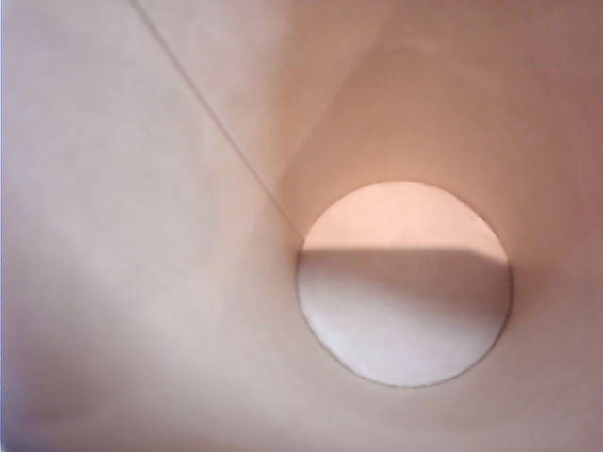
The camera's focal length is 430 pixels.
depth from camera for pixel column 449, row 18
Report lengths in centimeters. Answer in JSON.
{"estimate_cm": 6.8}
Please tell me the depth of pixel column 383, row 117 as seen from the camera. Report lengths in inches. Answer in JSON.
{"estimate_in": 3.6}
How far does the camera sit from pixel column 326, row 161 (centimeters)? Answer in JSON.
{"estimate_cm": 9.9}
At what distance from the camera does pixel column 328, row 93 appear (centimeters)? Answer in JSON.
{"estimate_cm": 8.1}
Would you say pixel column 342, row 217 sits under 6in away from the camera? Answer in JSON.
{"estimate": true}
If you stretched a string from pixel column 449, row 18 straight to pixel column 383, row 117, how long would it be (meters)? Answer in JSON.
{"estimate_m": 0.027}
